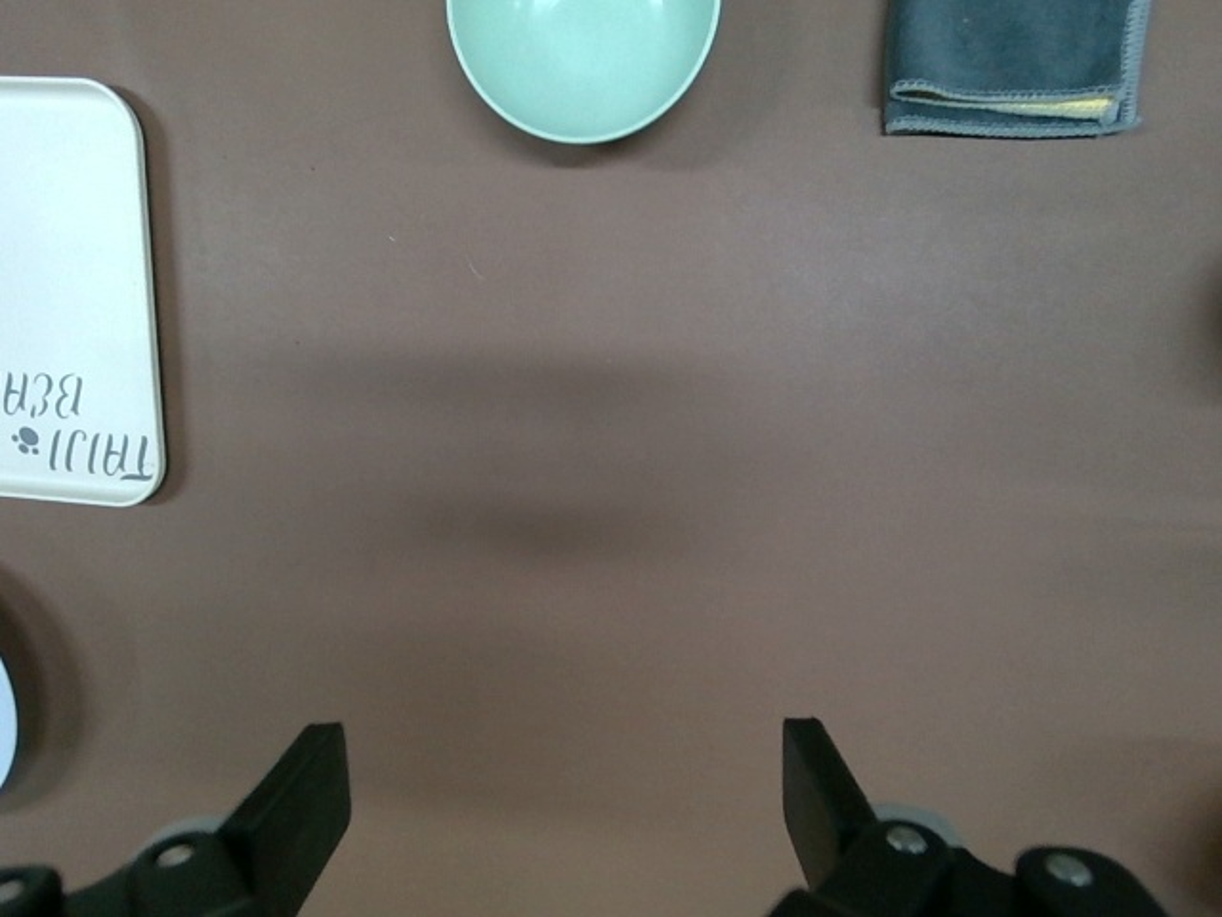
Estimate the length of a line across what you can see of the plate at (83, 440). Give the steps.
Real size: about 26.9 cm
Edges: (82, 79), (82, 501)
Size in pixels = 501 - 79 = 422 px
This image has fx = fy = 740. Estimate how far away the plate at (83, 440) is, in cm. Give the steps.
Distance from the camera = focal length * real size / size in pixels = 740 * 26.9 / 422 = 47.2 cm
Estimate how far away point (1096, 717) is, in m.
0.439
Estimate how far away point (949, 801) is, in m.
0.461
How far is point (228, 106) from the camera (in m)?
0.440
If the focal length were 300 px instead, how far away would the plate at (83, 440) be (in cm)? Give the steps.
Distance from the camera = focal length * real size / size in pixels = 300 * 26.9 / 422 = 19.1 cm
